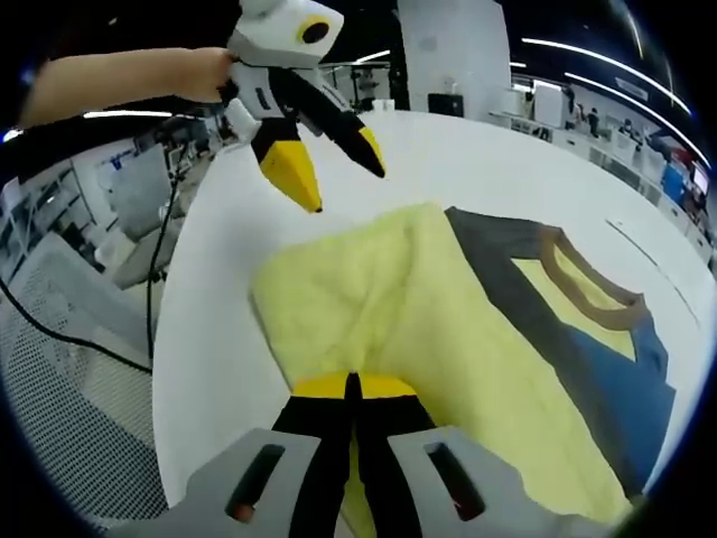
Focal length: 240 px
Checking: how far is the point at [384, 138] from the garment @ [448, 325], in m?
Approximately 0.580 m.
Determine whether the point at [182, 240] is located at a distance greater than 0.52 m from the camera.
no
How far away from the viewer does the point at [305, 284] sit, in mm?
Around 150 mm.
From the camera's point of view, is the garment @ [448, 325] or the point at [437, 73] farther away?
The point at [437, 73] is further away.
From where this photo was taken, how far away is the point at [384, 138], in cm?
I'd say 54.9 cm.
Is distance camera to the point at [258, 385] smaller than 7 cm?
no
